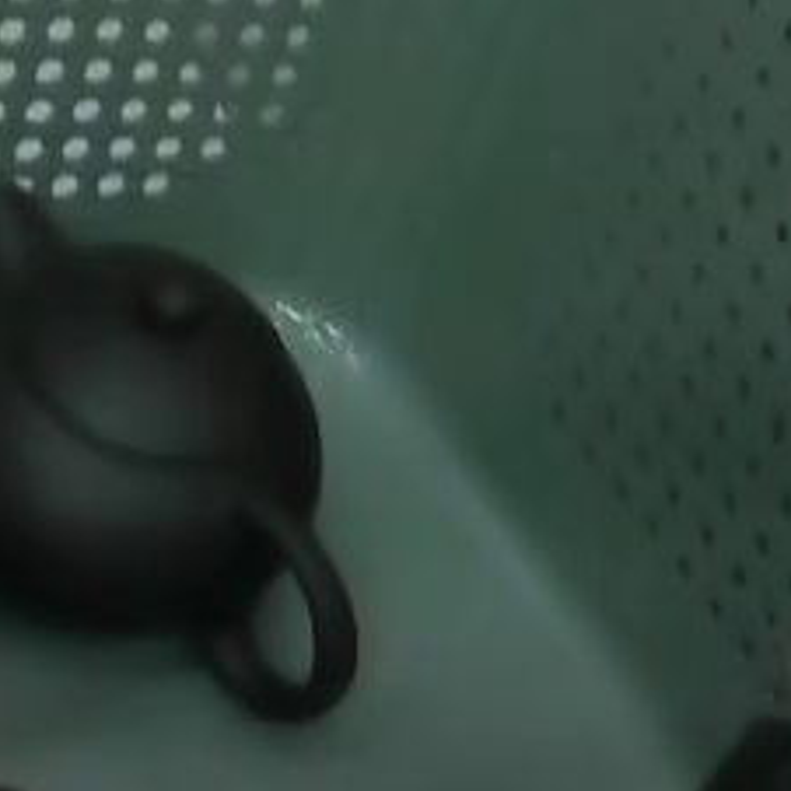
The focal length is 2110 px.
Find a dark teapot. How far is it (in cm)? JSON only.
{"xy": [110, 460], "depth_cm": 37.0}
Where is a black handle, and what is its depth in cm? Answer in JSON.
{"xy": [281, 698], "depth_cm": 38.4}
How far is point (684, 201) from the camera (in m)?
0.40
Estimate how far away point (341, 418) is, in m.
0.46
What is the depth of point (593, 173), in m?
0.41
